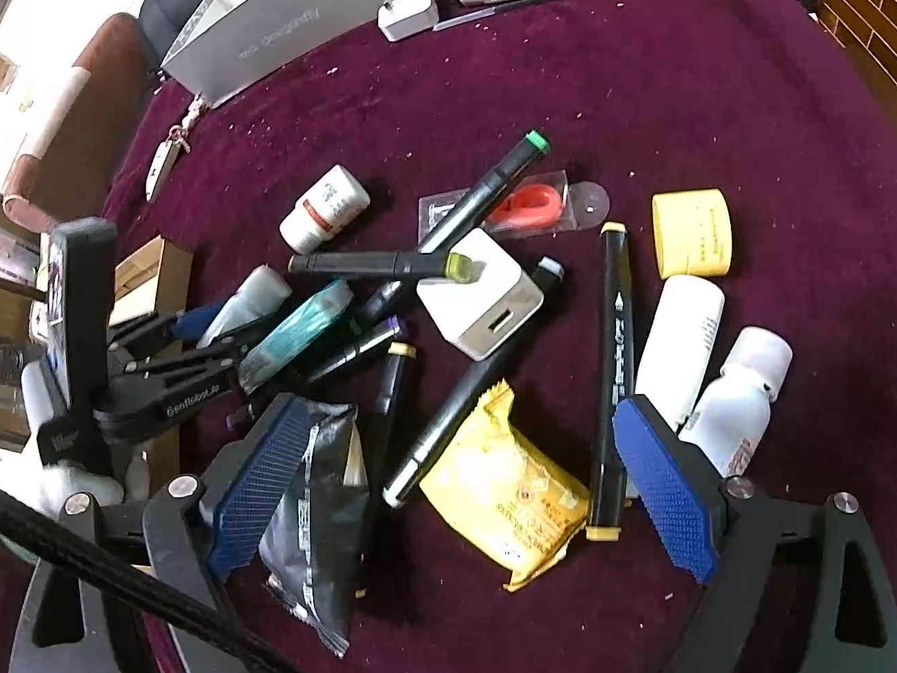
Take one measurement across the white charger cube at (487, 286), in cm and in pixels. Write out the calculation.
Real size ≈ 4.5 cm
Opposite edges: (440, 331), (514, 261)
Apparent size = √((514 − 440)² + (331 − 261)²) = 102 px
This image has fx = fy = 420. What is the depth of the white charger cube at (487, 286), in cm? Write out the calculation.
Distance = focal length × real size ÷ apparent size = 420 × 4.5 ÷ 102 = 18.5 cm
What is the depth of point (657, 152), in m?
0.211
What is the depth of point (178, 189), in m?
0.396
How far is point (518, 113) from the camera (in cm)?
25.4
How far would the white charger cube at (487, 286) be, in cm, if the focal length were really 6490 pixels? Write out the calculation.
Distance = focal length × real size ÷ apparent size = 6490 × 4.5 ÷ 102 = 286.3 cm
